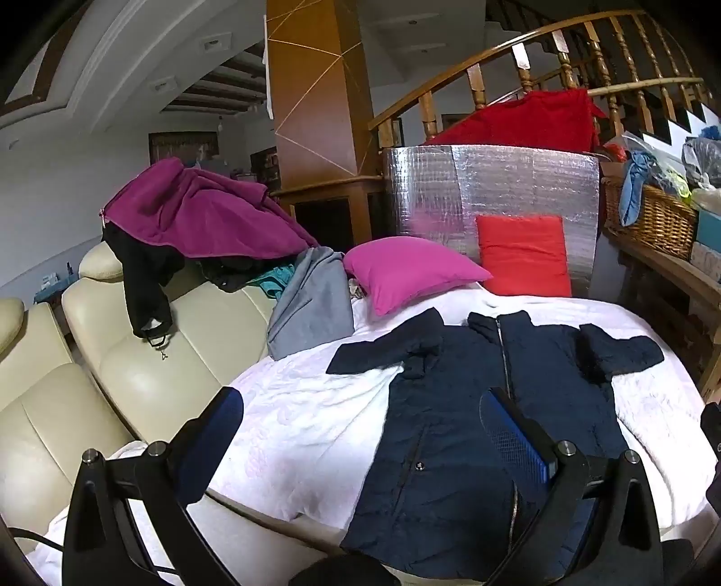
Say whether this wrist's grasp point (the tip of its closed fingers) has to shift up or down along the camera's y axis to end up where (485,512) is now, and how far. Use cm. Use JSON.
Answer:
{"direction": "down", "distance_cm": 24.1}

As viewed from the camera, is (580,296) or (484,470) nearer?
(484,470)

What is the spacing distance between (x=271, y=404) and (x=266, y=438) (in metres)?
0.096

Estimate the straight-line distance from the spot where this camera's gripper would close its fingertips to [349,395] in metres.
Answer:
0.452

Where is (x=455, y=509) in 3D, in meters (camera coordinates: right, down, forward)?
(0.132, 0.276, 0.290)

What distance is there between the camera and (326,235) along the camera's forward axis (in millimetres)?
1151

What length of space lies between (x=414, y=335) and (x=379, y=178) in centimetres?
82.8

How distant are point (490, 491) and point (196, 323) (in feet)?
2.310

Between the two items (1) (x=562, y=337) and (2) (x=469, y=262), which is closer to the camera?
(1) (x=562, y=337)

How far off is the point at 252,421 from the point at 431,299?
60.6cm

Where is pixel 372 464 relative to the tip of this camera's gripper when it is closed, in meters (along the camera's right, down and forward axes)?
(0.021, 0.211, 0.256)

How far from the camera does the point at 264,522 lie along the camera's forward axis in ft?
1.058

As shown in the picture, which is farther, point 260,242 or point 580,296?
point 580,296

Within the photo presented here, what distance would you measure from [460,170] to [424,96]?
1.319 ft

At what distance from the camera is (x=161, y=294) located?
1.682 ft

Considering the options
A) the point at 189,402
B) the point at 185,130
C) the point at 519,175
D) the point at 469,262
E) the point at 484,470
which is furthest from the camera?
the point at 185,130

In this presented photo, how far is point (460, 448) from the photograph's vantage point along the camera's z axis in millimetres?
368

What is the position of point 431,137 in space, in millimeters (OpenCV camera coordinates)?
(322, -766, 1037)

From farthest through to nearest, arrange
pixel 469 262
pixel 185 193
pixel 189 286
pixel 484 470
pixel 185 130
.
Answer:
1. pixel 185 130
2. pixel 469 262
3. pixel 189 286
4. pixel 185 193
5. pixel 484 470

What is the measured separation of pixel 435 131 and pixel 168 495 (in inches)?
53.36

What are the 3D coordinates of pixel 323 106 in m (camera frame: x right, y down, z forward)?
(-0.149, -0.821, 0.896)

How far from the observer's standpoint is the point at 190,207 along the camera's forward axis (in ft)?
1.959

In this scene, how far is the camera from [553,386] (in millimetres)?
442

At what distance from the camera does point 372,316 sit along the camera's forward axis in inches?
34.16

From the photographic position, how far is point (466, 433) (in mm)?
391

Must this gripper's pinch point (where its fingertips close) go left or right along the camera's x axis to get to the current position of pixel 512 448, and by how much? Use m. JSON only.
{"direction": "right", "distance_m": 0.053}

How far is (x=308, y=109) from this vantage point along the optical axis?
918 millimetres
